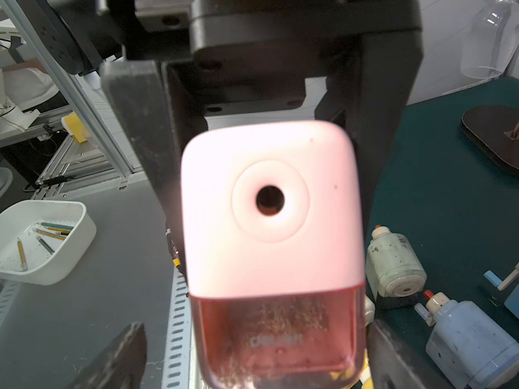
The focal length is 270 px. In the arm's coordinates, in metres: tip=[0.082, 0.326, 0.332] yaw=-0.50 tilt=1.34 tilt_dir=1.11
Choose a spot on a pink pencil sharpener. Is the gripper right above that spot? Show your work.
Pink pencil sharpener: at (268, 206)
Spot straight below the gripper: (254, 338)
Error right in the picture ≈ 0.012 m
Error up in the picture ≈ 0.016 m
Picture right, in the arm's axes = (cos(yaw), sin(yaw)) = (cos(-0.50), sin(-0.50)) = (0.878, -0.479)
Picture up, in the arm's axes = (-sin(yaw), cos(yaw)) = (0.479, 0.878)
Move = error right * picture right + error up * picture up = 0.012 * (0.878, -0.479) + 0.016 * (0.479, 0.878) = (0.018, 0.008) m
New position = tip + move = (0.082, 0.326) + (0.018, 0.008) = (0.100, 0.334) m
Length of the move = sqrt(0.018^2 + 0.008^2) = 0.01970 m
Lined up (within 0.02 m)? 0.01970 < 0.02, so yes
